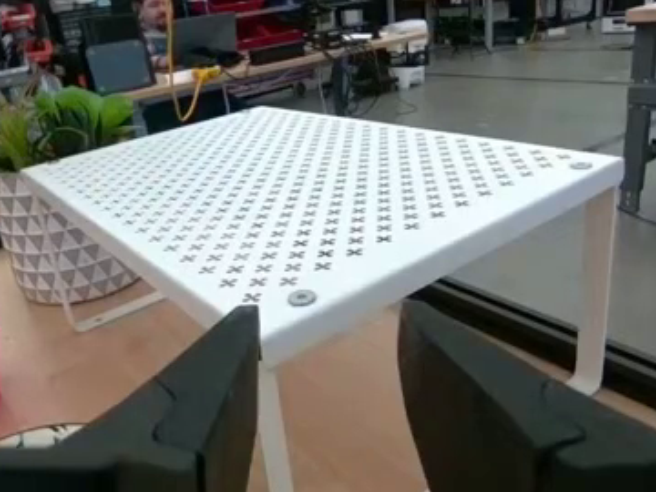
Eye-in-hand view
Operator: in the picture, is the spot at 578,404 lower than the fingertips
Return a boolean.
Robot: True.
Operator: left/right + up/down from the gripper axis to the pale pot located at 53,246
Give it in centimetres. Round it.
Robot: 19 cm left, 13 cm down.
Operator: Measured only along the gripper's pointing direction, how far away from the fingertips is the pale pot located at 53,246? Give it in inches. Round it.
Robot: About 14 in.
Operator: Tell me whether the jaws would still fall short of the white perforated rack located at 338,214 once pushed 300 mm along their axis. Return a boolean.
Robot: False
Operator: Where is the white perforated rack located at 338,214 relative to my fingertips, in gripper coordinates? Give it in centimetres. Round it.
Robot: 2 cm right, 3 cm down, 15 cm forward.
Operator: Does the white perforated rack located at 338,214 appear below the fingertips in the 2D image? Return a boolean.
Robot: False.
